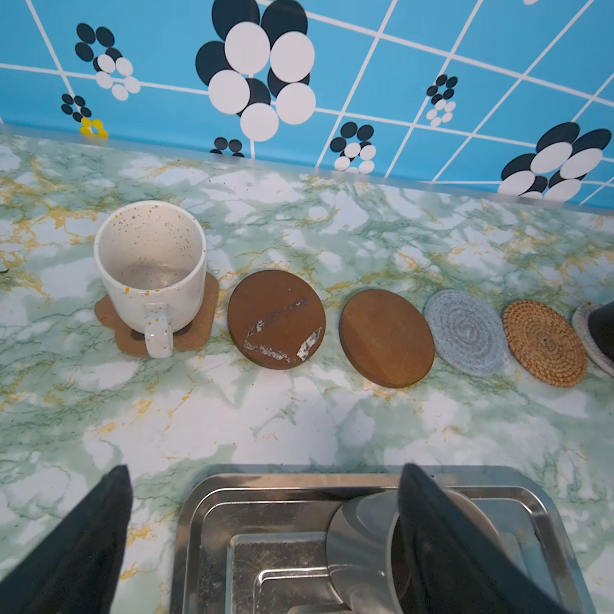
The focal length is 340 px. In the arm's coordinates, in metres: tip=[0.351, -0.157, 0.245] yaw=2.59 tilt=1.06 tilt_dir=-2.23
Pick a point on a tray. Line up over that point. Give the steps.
Tray: at (250, 561)
Spot straight below the gripper: (210, 516)
Offset right in the image ≈ 0.034 m
Offset up in the image ≈ -0.028 m
Image right, in the arm's axes = (cos(yaw), sin(yaw)) = (cos(2.59), sin(2.59)) = (-0.852, 0.524)
Image up, in the arm's axes = (-sin(yaw), cos(yaw)) = (-0.524, -0.852)
Move = offset right × image right + offset up × image up = 0.034 × (-0.852, 0.524) + (-0.028) × (-0.524, -0.852) = (-0.014, 0.042) m
Target = tip + move = (0.351, -0.157) + (-0.014, 0.042) = (0.337, -0.115) m
Length of the move = √((-0.014)² + 0.042²) = 0.044 m
Lined up before the move (within 0.02 m)? 0.044 ≥ 0.02, so no
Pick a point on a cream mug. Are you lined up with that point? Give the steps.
Cream mug: at (151, 250)
Spot straight below the gripper: (210, 516)
Offset right in the image ≈ -0.078 m
Offset up in the image ≈ 0.217 m
Image right, in the arm's axes = (cos(yaw), sin(yaw)) = (cos(2.59), sin(2.59)) = (-0.852, 0.524)
Image up, in the arm's axes = (-sin(yaw), cos(yaw)) = (-0.524, -0.852)
Move = offset right × image right + offset up × image up = -0.078 × (-0.852, 0.524) + 0.217 × (-0.524, -0.852) = (-0.047, -0.226) m
Target = tip + move = (0.351, -0.157) + (-0.047, -0.226) = (0.304, -0.383) m
Length of the move = √((-0.047)² + (-0.226)²) = 0.231 m
Lined up (within 0.02 m)? 0.231 ≥ 0.02, so no
